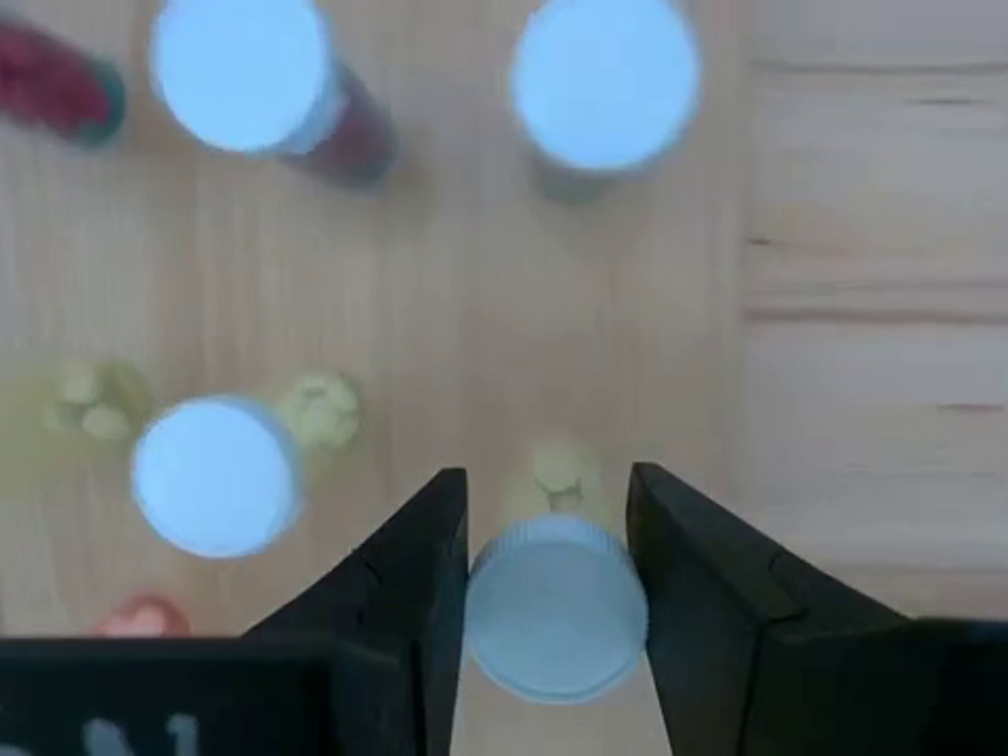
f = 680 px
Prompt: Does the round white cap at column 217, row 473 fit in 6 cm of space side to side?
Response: Yes

